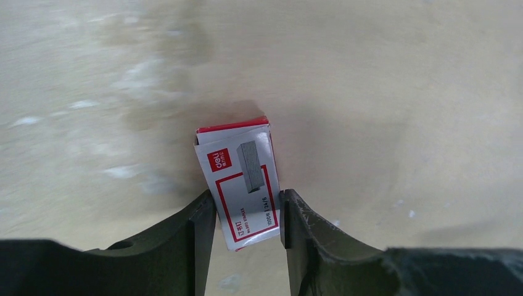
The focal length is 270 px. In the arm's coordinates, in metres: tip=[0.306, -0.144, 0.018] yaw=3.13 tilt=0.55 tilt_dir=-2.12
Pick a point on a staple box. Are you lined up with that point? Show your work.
Staple box: pixel (237, 166)
Where the gripper would land: (251, 195)
Offset right in the picture ≈ -0.009 m
Offset up in the picture ≈ 0.023 m
Picture right, in the arm's axes = (cos(yaw), sin(yaw)) = (cos(3.13), sin(3.13)) = (-1.000, 0.012)
Picture up, in the arm's axes = (-sin(yaw), cos(yaw)) = (-0.012, -1.000)
Move = offset right × picture right + offset up × picture up = -0.009 × (-1.000, 0.012) + 0.023 × (-0.012, -1.000) = (0.009, -0.023) m
New position = tip + move = (0.306, -0.144) + (0.009, -0.023) = (0.315, -0.167) m
Distance to move = √(0.009² + (-0.023)²) = 0.025 m
Lined up (within 0.02 m)? 0.025 ≥ 0.02, so no
